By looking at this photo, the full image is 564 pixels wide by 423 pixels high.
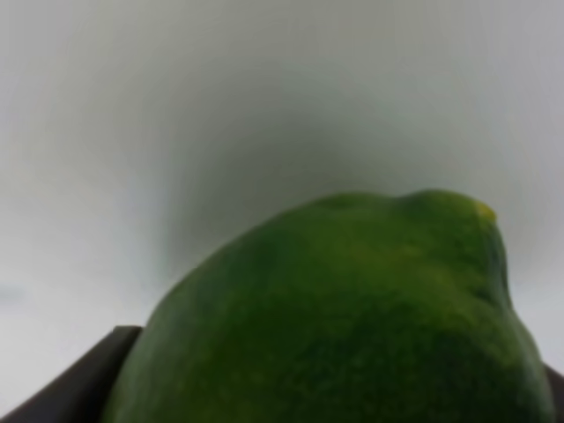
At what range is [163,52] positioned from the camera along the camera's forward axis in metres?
0.11

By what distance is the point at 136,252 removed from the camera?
13.5 centimetres

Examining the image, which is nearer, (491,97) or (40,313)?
(491,97)

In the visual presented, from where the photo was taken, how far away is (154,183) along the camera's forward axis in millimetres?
125

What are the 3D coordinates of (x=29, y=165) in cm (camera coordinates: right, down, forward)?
(-5.8, -1.2, 12.5)

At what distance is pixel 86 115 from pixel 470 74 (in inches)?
3.23

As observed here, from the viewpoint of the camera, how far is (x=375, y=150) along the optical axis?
0.12 meters

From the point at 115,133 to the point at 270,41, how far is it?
4.0 centimetres

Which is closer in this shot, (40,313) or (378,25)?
(378,25)

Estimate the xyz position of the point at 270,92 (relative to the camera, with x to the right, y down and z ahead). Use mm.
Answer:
(-2, -26, 113)

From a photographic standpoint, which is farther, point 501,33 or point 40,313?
point 40,313

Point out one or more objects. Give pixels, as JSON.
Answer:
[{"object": "fruit", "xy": [335, 318]}]

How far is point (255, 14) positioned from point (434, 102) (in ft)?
0.14

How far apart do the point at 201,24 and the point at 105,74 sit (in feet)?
0.08

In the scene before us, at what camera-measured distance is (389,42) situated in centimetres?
10.7

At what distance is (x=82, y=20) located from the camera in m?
0.11

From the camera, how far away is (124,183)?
126 millimetres

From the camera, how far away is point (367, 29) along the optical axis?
106 mm
